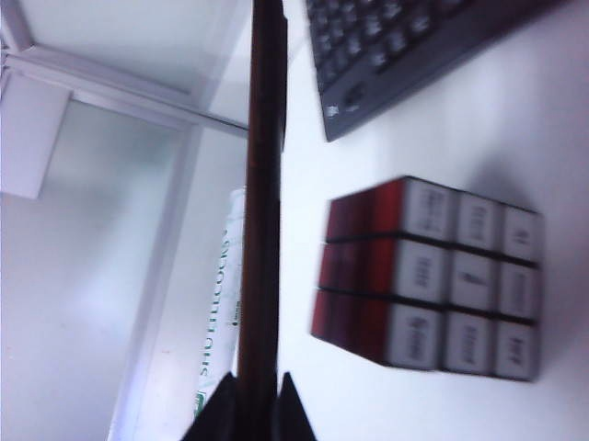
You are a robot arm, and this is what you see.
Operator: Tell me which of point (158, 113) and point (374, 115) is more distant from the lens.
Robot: Point (158, 113)
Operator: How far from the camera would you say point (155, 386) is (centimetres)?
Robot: 62.9 cm
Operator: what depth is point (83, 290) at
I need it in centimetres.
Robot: 62.9 cm
